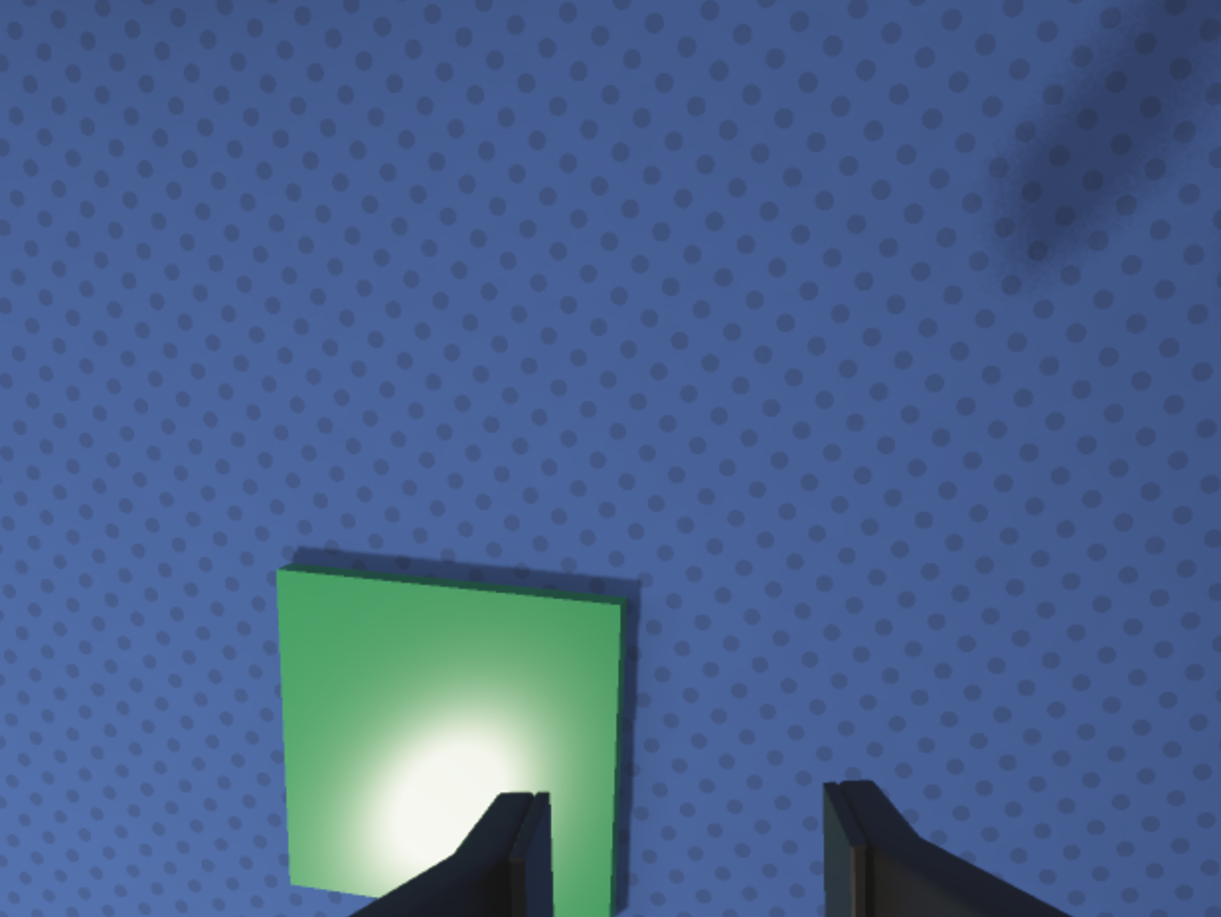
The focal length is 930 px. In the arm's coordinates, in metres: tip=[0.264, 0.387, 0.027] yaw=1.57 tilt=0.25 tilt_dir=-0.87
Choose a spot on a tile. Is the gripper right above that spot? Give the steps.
Tile: pixel (447, 726)
Spot straight below the gripper: (759, 623)
Offset right in the picture ≈ -0.093 m
Offset up in the picture ≈ -0.032 m
Picture right, in the arm's axes = (cos(yaw), sin(yaw)) = (cos(1.57), sin(1.57)) = (0.001, 1.000)
Picture up, in the arm's axes = (-sin(yaw), cos(yaw)) = (-1.000, 0.001)
Move = offset right × picture right + offset up × picture up = -0.093 × (0.001, 1.000) + (-0.032) × (-1.000, 0.001) = (0.032, -0.093) m
New position = tip + move = (0.264, 0.387) + (0.032, -0.093) = (0.296, 0.294) m
Distance to move = √(0.032² + (-0.093)²) = 0.098 m
Lined up (within 0.02 m)? 0.098 ≥ 0.02, so no
